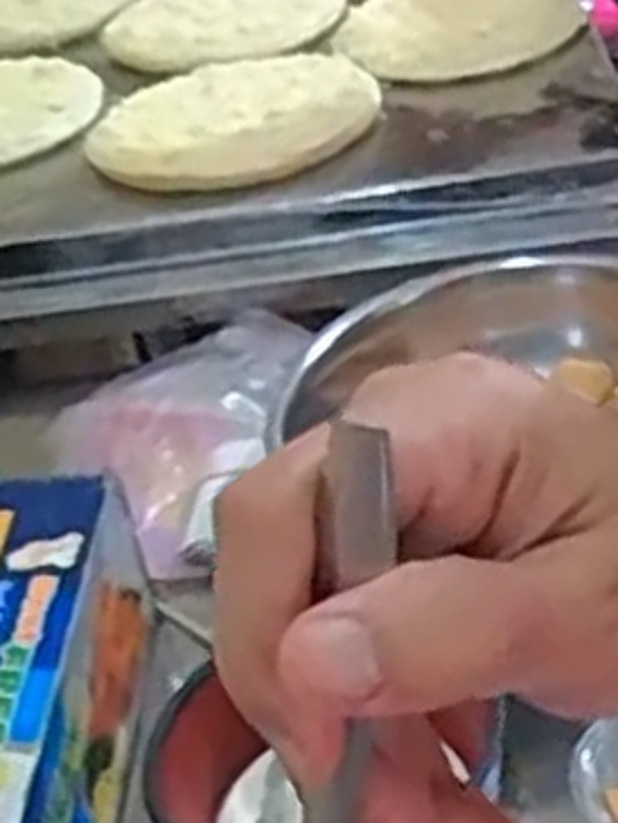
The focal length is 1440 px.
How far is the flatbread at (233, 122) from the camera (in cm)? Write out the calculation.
Edge pixels: (83, 146), (381, 106)
Real size ≈ 22.8 cm
Size in the image = √((381 - 83)² + (146 - 106)²) = 301 px
Depth = focal length × real size / size in the image = 1440 × 22.8 / 301 = 109.1 cm
